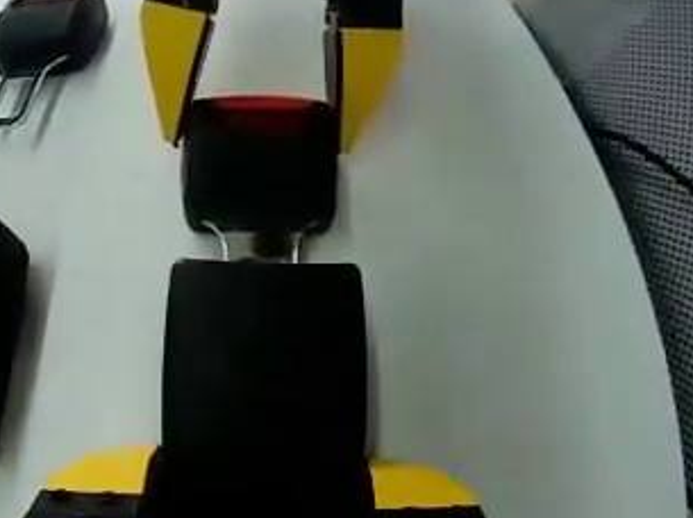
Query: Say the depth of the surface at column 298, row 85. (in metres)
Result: 0.193 metres.
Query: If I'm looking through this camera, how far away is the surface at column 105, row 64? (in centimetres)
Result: 17.9 centimetres.
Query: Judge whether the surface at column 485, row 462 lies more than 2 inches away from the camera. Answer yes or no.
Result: Yes.
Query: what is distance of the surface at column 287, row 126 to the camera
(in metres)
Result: 0.149 metres.
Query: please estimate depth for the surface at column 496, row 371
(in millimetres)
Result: 154 millimetres.
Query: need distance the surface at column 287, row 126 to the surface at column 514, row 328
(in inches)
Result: 4.1 inches.
